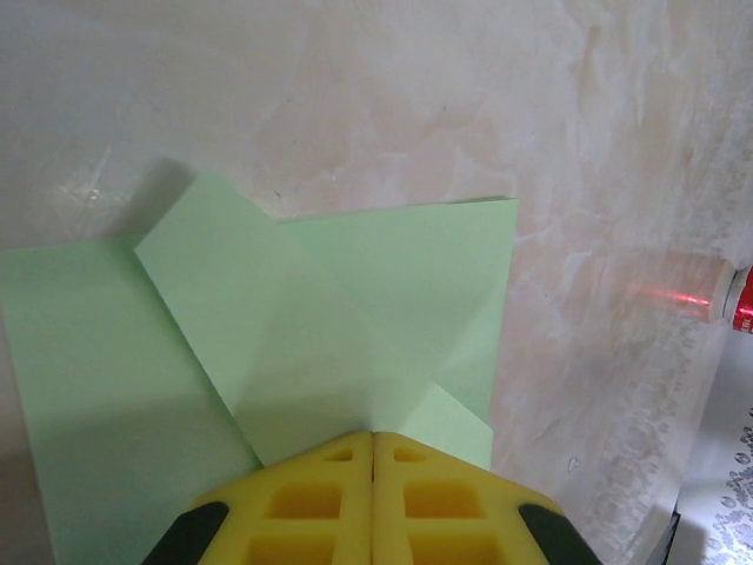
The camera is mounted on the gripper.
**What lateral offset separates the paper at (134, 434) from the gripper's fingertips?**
left by 1.2 in

